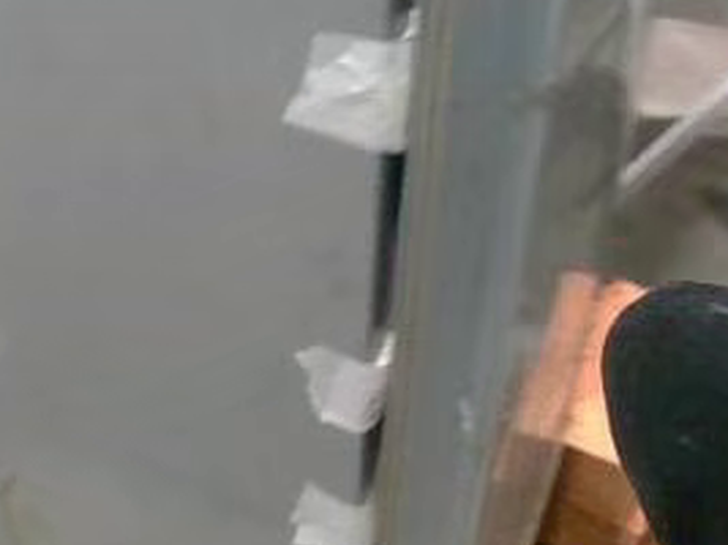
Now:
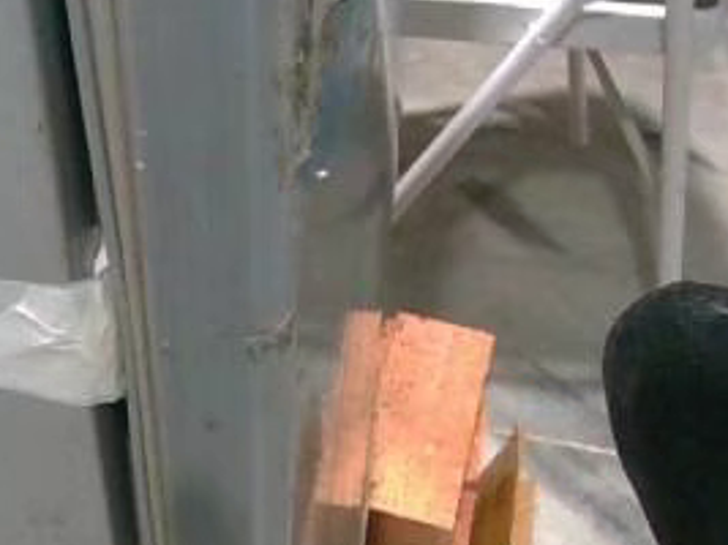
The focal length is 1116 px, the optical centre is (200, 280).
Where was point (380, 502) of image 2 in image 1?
[576, 440]
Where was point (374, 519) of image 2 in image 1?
[568, 455]
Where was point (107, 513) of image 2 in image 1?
[373, 258]
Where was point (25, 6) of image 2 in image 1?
out of view
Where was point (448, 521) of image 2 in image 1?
hidden
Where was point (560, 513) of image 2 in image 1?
out of view
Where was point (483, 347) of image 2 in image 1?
hidden
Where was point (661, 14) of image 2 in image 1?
out of view
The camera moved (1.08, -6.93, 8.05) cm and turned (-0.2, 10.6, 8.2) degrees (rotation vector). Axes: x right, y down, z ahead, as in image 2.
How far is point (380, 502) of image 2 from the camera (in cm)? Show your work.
In image 1: (576, 440)
Lens distortion: small
With the camera's turn undone = (576, 440) rotated by (0.2, -10.6, -8.2) degrees = (375, 391)
Parallax in y = 391 − 502 = -111 px
Pixels from centre = 391 − 280 = 111 px
Depth = (focal length × move down − pixels from centre × move ahead) / parallax = (1116 × (-6.93) − 111 × 8.05) / (-111) = (-7733.88 − 893.55) / (-111) = -8627.43 / (-111) = 77.7 cm
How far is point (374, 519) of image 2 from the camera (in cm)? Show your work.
In image 1: (568, 455)
Lens distortion: small
With the camera's turn undone = (568, 455) rotated by (0.2, -10.6, -8.2) degrees = (370, 406)
Parallax in y = 406 − 519 = -113 px
Pixels from centre = 406 − 280 = 126 px
Depth = (focal length × move down − pixels from centre × move ahead) / parallax = (1116 × (-6.93) − 126 × 8.05) / (-113) = (-7733.88 − 1014.3) / (-113) = -8748.18 / (-113) = 77.4 cm
